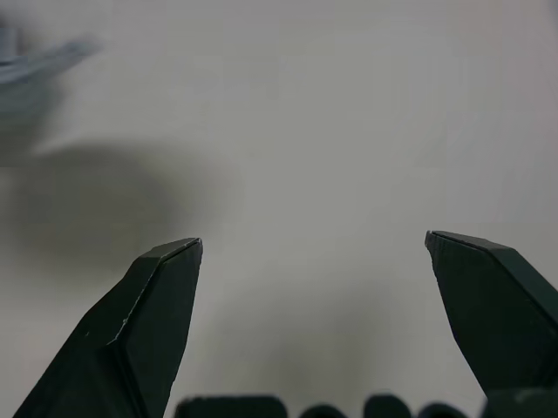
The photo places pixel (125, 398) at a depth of 6 cm.
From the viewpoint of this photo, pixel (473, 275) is 8 cm away.
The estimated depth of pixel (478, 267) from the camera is 8 cm.
